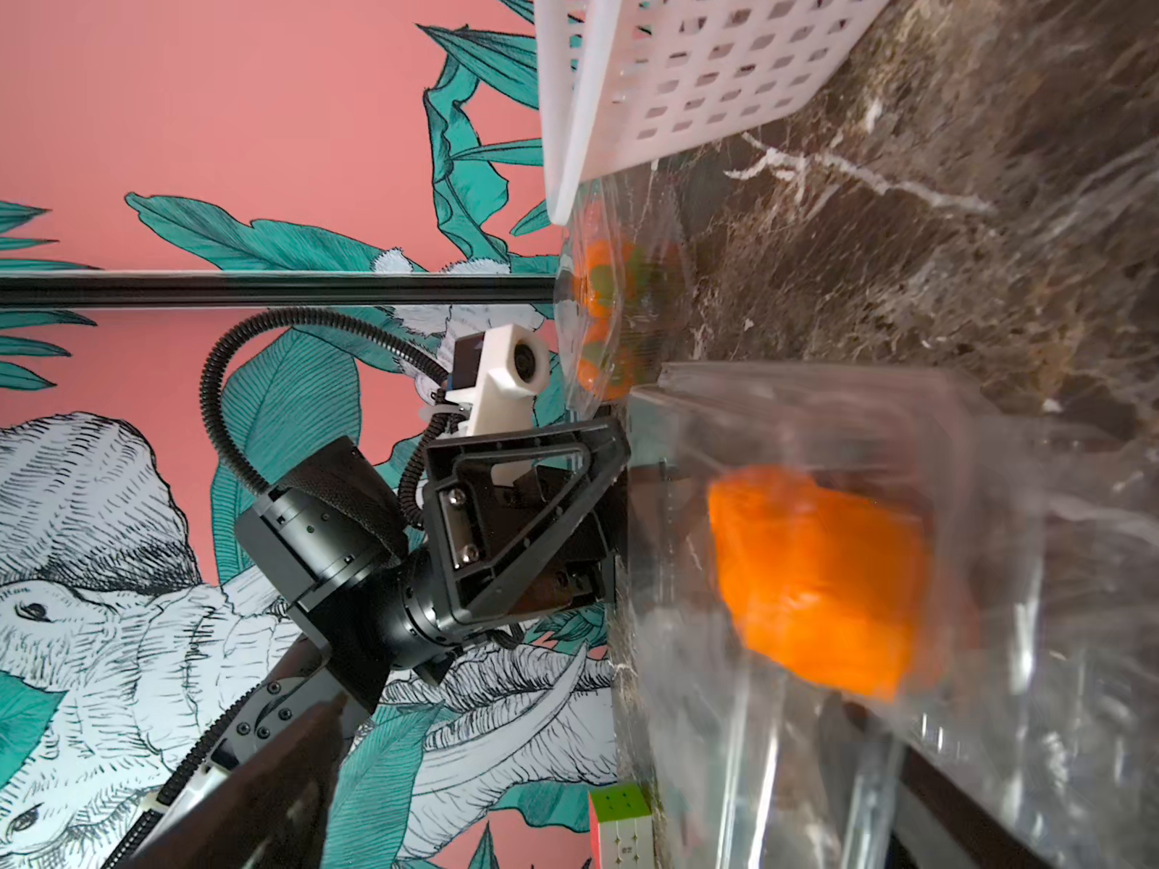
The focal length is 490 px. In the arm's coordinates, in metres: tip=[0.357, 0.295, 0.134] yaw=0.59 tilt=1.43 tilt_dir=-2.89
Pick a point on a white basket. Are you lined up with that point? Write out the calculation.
White basket: at (675, 74)
Where the gripper would land, going straight down: (1098, 677)
Gap right in the picture: about -0.068 m
Gap up in the picture: about 0.149 m
Picture right, in the arm's axes = (cos(yaw), sin(yaw)) = (cos(0.59), sin(0.59)) = (0.831, 0.556)
Picture up, in the arm's axes = (-sin(yaw), cos(yaw)) = (-0.556, 0.831)
Move = gap right * picture right + gap up * picture up = -0.068 * (0.831, 0.556) + 0.149 * (-0.556, 0.831) = (-0.139, 0.086) m
Goal = tip + move = (0.357, 0.295) + (-0.139, 0.086) = (0.218, 0.381) m
Length of the move = sqrt((-0.139)^2 + 0.086^2) = 0.163 m
Lined up (within 0.02 m)? 0.163 >= 0.02, so no
